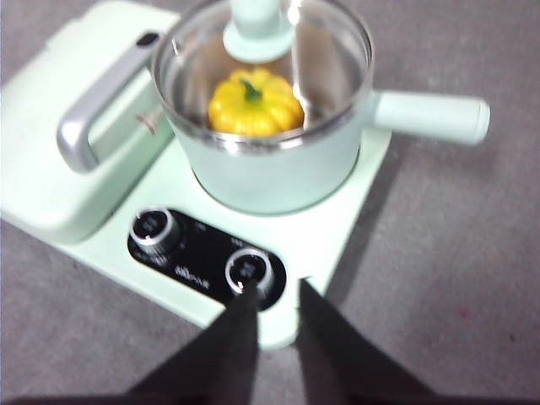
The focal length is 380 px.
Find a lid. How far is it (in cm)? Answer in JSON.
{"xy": [325, 62], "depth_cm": 30.0}
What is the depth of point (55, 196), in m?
0.29
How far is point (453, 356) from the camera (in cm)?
29.4
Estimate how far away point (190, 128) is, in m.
0.24
